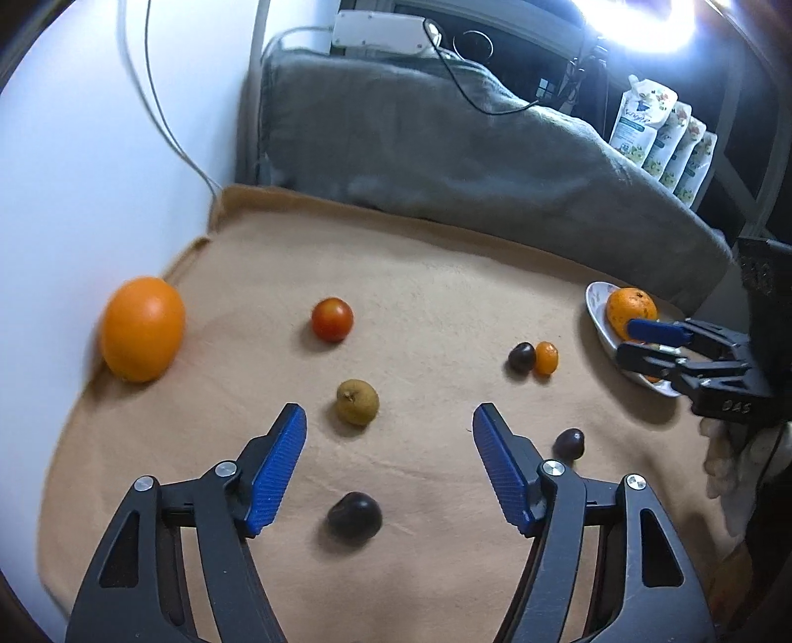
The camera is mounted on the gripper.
Always grabbing the leftmost remaining item in view, which of the dark plum or the large orange at pixel (x=142, y=328) gets picked second? Format: JSON
Answer:
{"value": "the dark plum"}
Shove the dark plum away from the large orange at pixel (x=142, y=328): does it go right or left in this picture? Format: JSON
Answer:
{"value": "right"}
Pulled directly away from the camera, would the tomato at pixel (x=332, y=319) lead the way ahead of the large orange at pixel (x=142, y=328)? Format: JSON
Answer:
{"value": "yes"}
